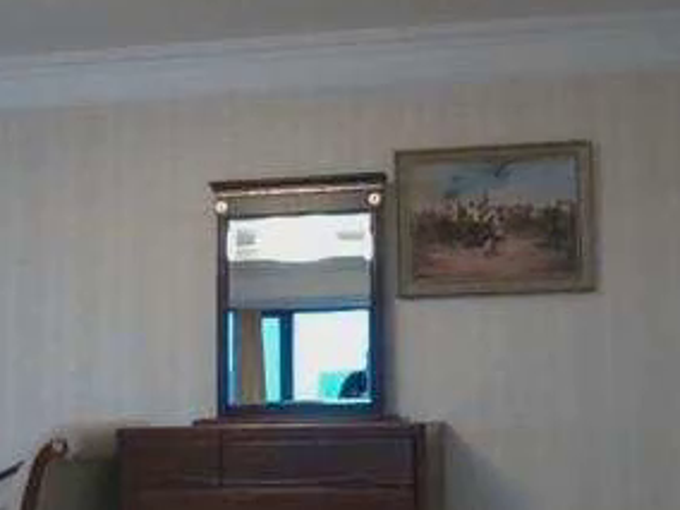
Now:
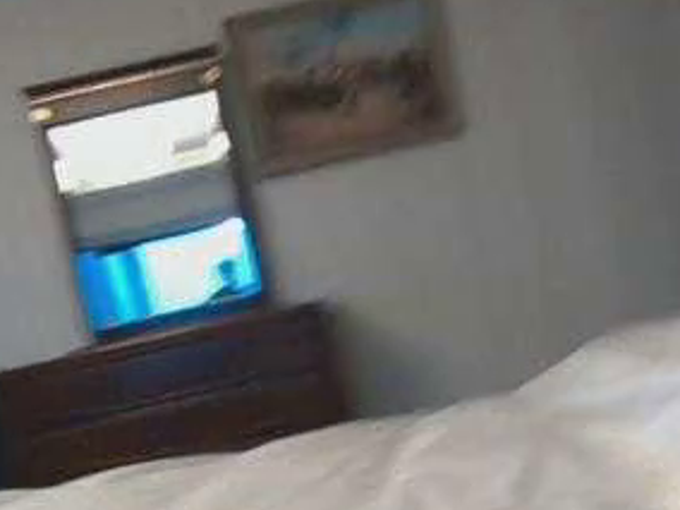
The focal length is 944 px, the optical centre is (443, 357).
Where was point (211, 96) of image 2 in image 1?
[368, 218]
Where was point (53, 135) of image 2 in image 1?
[230, 226]
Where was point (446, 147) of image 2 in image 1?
[576, 302]
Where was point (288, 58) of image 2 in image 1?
[447, 194]
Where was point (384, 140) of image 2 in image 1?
[518, 284]
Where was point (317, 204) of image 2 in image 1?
[444, 331]
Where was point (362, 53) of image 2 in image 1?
[514, 202]
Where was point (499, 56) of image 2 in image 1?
[641, 226]
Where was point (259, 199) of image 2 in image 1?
[394, 317]
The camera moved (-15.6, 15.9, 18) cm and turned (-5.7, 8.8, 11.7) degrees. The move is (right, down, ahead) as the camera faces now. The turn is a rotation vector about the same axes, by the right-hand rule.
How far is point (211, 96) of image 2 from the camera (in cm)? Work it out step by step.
Same point in image 1: (368, 218)
Lens distortion: small
With the camera's turn undone = (368, 218) rotated by (5.7, -8.8, -11.7) degrees = (179, 150)
Disparity in y = 150 - 96 = 54 px
Pixels from centre = 150 - 357 = -207 px
Depth = (focal length × move down - pixels from centre × move ahead) / disparity = (944 × 15.9 - (-207) × 18) / 54 = (15009.6 - (-3726)) / 54 = 18735.6 / 54 = 347.0 cm
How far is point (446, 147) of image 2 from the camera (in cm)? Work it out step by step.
Same point in image 1: (576, 302)
Lens distortion: small
With the camera's turn undone = (576, 302) rotated by (5.7, -8.8, -11.7) degrees = (408, 197)
Disparity in y = 197 - 147 = 50 px
Pixels from centre = 197 - 357 = -160 px
Depth = (focal length × move down - pixels from centre × move ahead) / disparity = (944 × 15.9 - (-160) × 18) / 50 = (15009.6 - (-2880)) / 50 = 17889.6 / 50 = 357.8 cm
